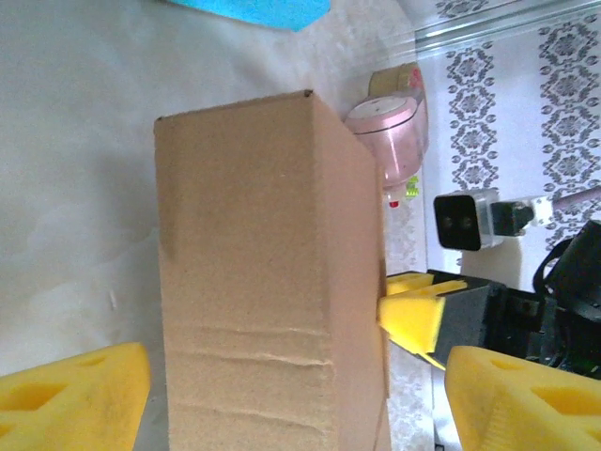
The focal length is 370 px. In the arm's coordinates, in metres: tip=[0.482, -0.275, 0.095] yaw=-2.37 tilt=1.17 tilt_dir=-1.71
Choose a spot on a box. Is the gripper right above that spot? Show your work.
Box: at (267, 254)
Where the gripper would land: (229, 354)
Gap right in the picture: about -0.001 m
Gap up in the picture: about 0.028 m
Picture right, in the arm's axes = (cos(yaw), sin(yaw)) = (cos(-2.37), sin(-2.37)) = (-0.717, -0.697)
Picture up, in the arm's axes = (-sin(yaw), cos(yaw)) = (0.697, -0.717)
Move = gap right * picture right + gap up * picture up = -0.001 * (-0.717, -0.697) + 0.028 * (0.697, -0.717) = (0.020, -0.019) m
Target = tip + move = (0.482, -0.275) + (0.020, -0.019) = (0.502, -0.294) m
Distance to move = sqrt(0.020^2 + (-0.019)^2) = 0.028 m
Lined up (within 0.02 m)? 0.028 >= 0.02, so no
